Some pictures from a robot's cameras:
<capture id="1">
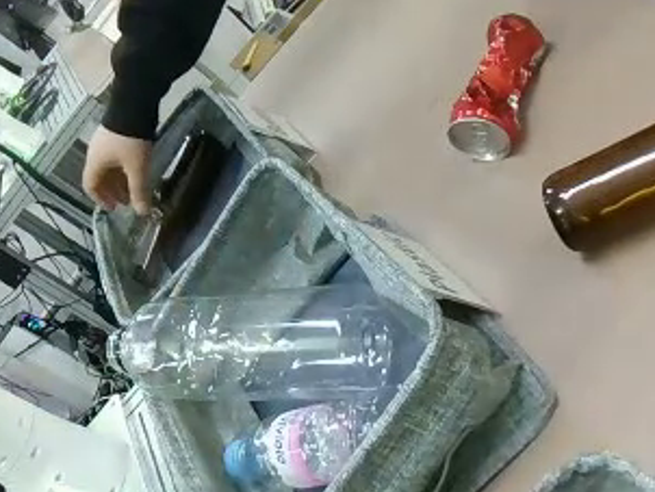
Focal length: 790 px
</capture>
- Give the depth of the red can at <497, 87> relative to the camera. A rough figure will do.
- 61cm
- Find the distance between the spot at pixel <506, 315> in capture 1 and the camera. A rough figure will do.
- 53cm
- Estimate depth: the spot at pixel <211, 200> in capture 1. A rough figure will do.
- 89cm
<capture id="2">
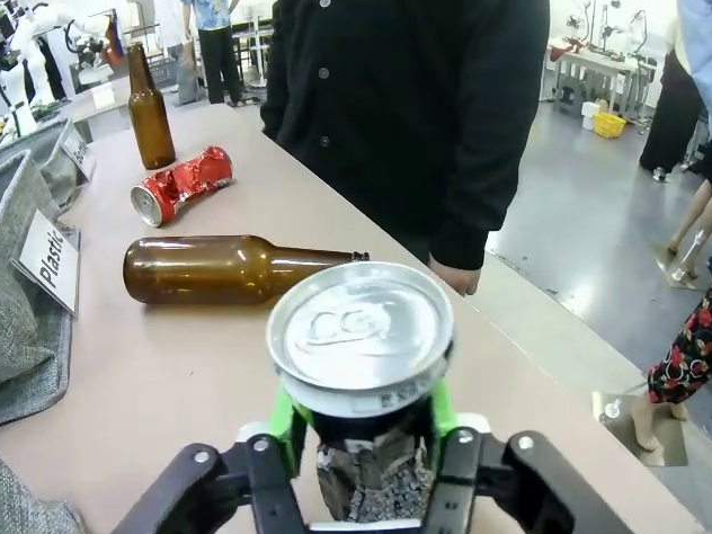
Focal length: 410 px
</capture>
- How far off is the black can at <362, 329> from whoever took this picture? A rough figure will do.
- 11cm
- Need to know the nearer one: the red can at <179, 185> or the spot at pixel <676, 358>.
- the red can at <179, 185>
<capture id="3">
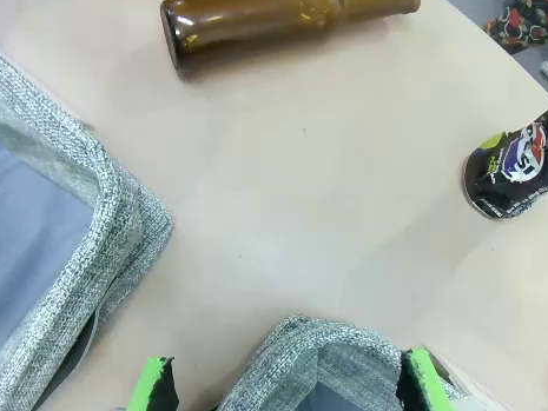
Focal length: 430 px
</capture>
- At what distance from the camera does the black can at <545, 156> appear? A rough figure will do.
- 22cm
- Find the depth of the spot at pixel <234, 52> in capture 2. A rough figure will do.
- 418cm
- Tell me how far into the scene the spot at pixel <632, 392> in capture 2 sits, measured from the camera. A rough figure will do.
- 111cm
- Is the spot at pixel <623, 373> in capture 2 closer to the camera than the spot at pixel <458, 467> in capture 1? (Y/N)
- N
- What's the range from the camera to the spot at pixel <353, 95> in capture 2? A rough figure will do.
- 53cm
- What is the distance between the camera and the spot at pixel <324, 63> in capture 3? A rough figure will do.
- 31cm
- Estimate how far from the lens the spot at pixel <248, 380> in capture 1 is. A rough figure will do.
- 58cm
